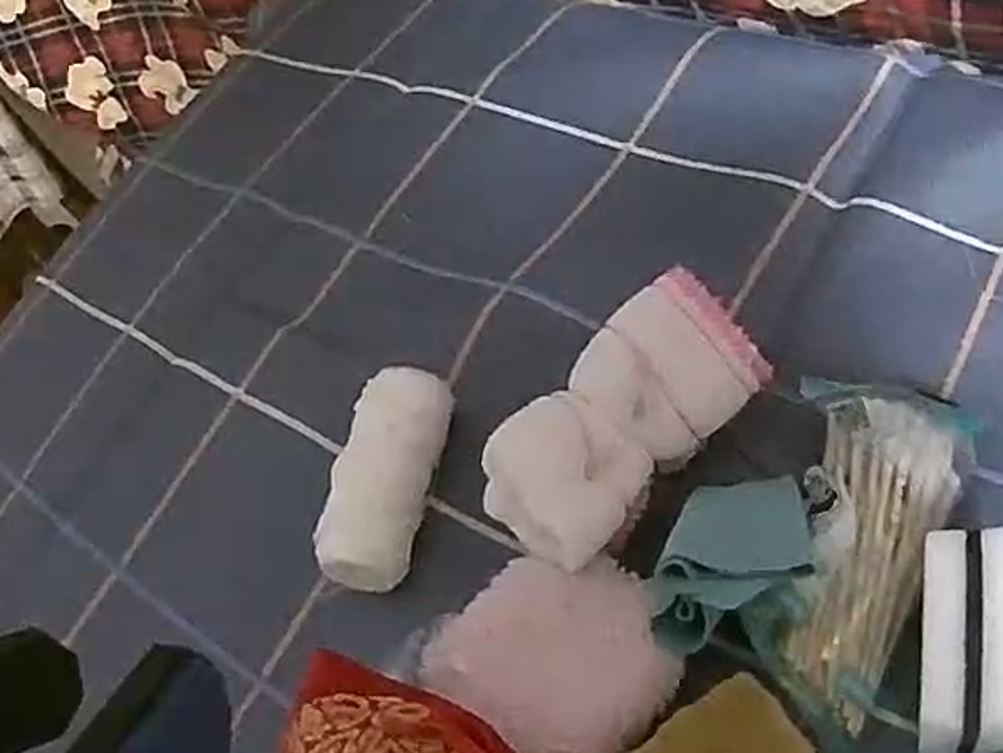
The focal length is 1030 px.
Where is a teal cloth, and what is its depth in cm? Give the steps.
Pixel: (732, 554)
Endpoints: (654, 569), (812, 569)
Span in pixels = 812 - 654 = 158 px
Physical span ≈ 4.5 cm
Distance = focal length × physical span / span in pixels = 1030 × 4.5 / 158 = 29.3 cm
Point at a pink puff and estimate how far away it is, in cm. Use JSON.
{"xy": [545, 653], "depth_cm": 30.3}
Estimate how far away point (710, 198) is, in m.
0.433
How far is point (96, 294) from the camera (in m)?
0.478
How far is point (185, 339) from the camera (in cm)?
44.6
